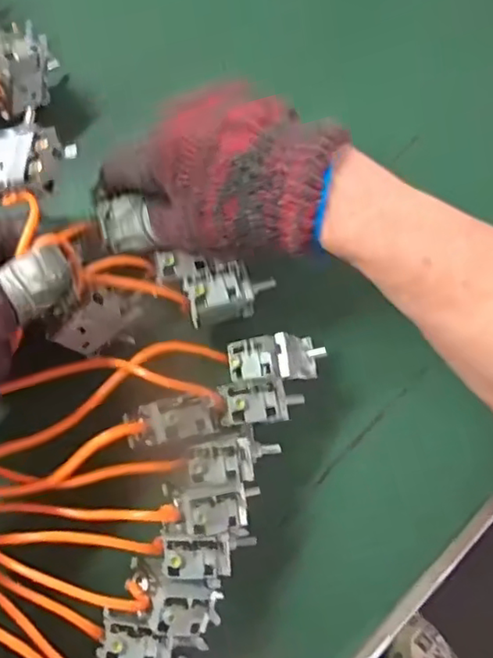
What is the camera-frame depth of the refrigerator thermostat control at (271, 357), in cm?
36.9
